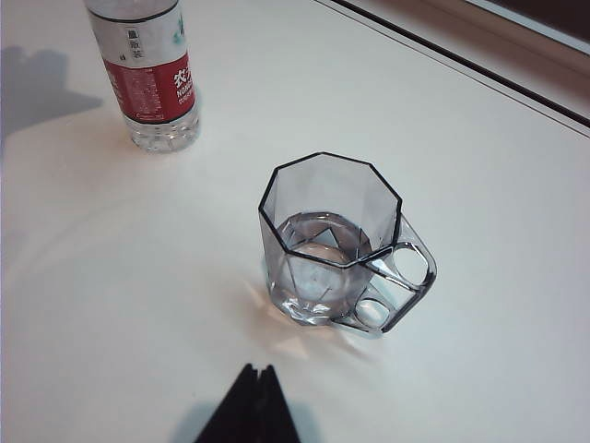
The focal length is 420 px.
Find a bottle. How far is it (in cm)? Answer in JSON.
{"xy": [138, 32], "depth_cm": 28.2}
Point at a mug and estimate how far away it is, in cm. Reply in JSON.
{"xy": [335, 226], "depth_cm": 29.9}
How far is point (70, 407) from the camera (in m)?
0.253
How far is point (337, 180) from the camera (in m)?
0.262
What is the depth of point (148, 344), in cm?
27.8
